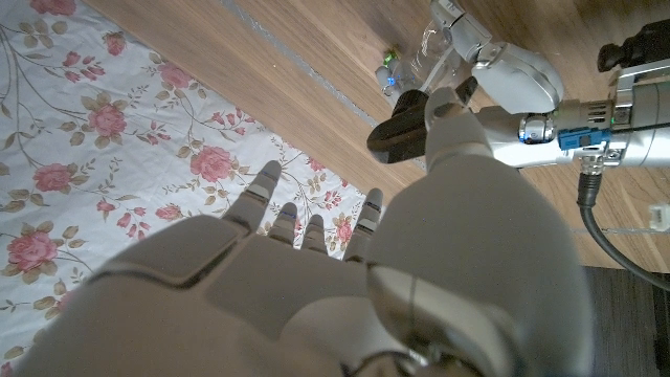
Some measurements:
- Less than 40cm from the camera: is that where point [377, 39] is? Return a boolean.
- True
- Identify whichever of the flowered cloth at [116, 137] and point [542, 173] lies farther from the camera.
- The flowered cloth at [116, 137]
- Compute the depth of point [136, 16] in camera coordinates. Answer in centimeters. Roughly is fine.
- 42cm
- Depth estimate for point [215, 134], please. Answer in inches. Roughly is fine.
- 22in
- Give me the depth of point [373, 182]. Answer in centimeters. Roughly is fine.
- 66cm
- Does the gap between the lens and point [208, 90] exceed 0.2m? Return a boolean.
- True
